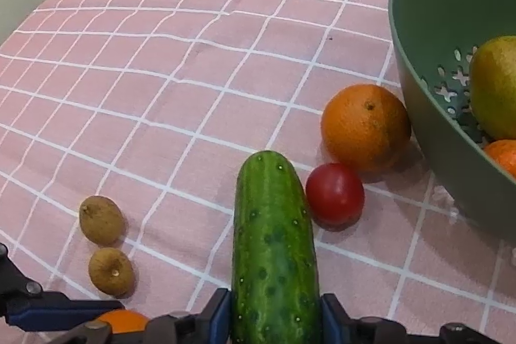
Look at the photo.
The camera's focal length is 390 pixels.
<question>the orange located at (366,124), width
Tell me briefly.</question>
<answer>Close to 4.4 centimeters.</answer>
<question>Straight-line distance, the red tomato located at (334,191) to the cucumber located at (275,307)? Tell me briefly.</question>
<answer>It comes to 7.5 centimeters.</answer>
<question>Please report the distance between the lens and the red tomato located at (334,191). Tell me briefly.</question>
<answer>Somewhere near 18.2 centimeters.</answer>
